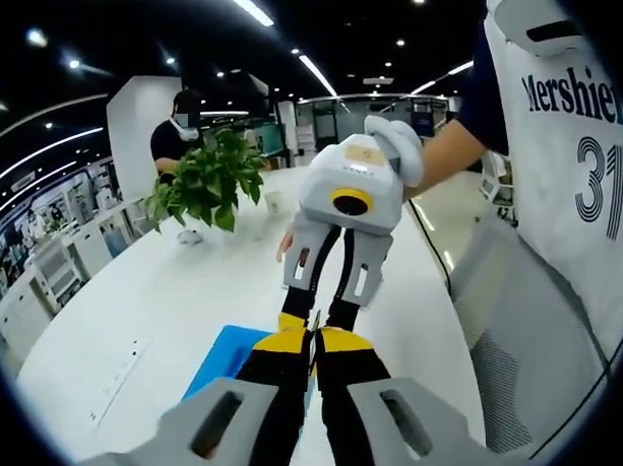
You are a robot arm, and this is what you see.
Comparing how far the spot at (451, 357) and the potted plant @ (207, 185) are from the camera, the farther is the potted plant @ (207, 185).
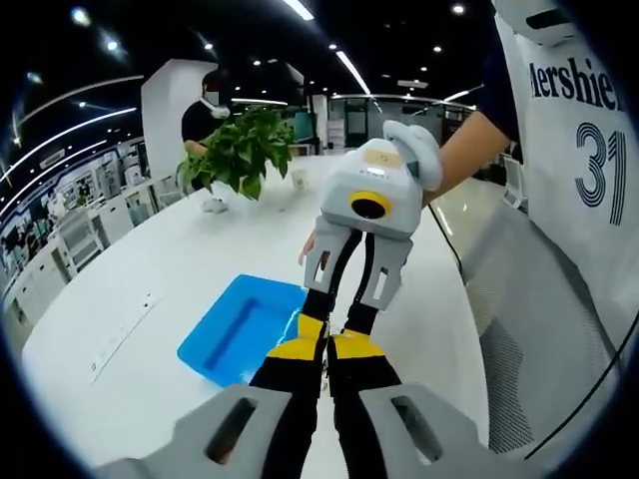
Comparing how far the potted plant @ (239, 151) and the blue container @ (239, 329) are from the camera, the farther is the potted plant.
